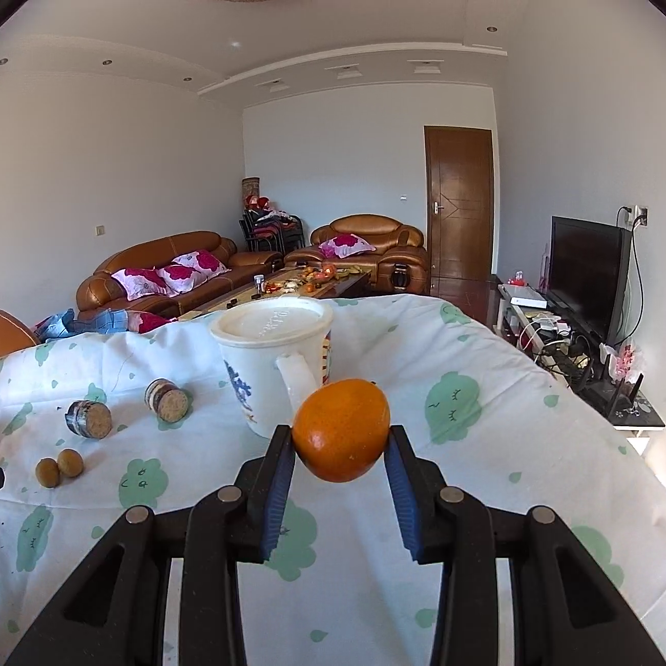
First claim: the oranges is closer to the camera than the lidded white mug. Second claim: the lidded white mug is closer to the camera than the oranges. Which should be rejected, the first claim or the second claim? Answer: the second claim
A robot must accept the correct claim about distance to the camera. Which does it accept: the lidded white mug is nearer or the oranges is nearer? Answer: the oranges is nearer
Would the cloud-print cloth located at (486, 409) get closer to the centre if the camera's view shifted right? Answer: yes
